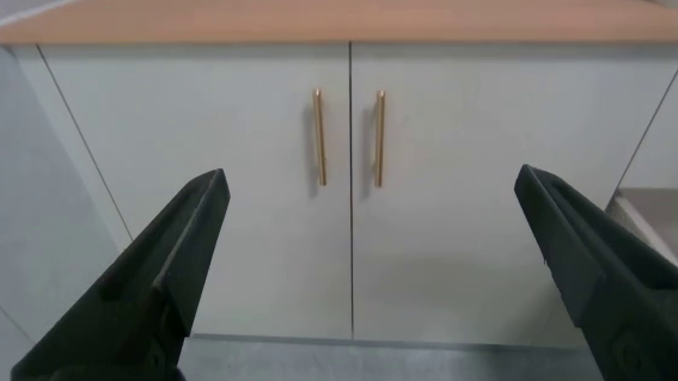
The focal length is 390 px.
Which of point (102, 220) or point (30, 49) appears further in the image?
point (102, 220)

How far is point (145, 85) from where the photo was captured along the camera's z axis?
52.9 cm

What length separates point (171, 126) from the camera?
1.863 feet

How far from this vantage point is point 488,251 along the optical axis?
0.702 m

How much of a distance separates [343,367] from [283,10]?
2.700 feet

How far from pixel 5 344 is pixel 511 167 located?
2.451ft

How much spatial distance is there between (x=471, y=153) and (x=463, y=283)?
313 mm

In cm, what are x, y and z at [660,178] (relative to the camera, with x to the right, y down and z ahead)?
(50.5, -1.9, 58.5)

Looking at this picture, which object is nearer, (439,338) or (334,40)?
(334,40)

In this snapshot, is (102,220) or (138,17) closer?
(138,17)

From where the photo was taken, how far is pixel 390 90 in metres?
0.518

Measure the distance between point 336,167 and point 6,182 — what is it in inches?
17.49

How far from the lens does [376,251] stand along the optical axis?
2.361ft

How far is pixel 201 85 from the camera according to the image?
0.526 meters

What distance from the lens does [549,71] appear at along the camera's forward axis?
1.601ft

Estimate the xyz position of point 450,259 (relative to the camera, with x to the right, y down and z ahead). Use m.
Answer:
(0.210, 0.131, 0.722)

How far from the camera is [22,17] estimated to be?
20.63 inches
